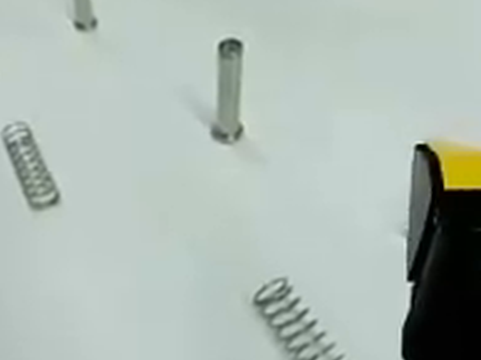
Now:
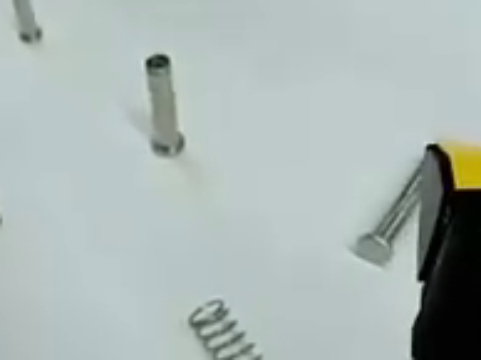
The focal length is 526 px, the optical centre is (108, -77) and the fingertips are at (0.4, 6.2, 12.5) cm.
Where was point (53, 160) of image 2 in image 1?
[112, 142]
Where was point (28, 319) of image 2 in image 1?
[86, 297]
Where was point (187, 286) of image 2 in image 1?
[247, 267]
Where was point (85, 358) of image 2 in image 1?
[145, 337]
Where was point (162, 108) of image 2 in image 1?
[228, 93]
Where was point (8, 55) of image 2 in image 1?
[62, 42]
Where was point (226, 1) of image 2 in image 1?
[280, 1]
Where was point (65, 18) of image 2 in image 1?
[122, 10]
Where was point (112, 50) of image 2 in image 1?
[171, 41]
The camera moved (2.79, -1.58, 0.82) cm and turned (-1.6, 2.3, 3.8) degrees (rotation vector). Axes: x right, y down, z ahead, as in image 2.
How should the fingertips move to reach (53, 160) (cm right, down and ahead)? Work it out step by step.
Match in image 1: (112, 142)
Lens distortion: too large to triangulate
Depth by eye ~ 25.5 cm
Right of the camera ~ -2.9 cm
Down from the camera ~ 12.4 cm
Offset = (right, down, depth) - fingertips = (-2.9, 12.4, 25.5) - (0.4, 6.2, 12.5) = (-3.3, 6.2, 13.0) cm
Between the fingers? no
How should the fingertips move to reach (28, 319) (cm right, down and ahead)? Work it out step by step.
Match in image 1: (86, 297)
Lens distortion: too large to triangulate
Depth by eye ~ 16.9 cm
Right of the camera ~ -3.3 cm
Down from the camera ~ 16.2 cm
Offset = (right, down, depth) - fingertips = (-3.3, 16.2, 16.9) - (0.4, 6.2, 12.5) = (-3.7, 10.0, 4.4) cm
Between the fingers? no
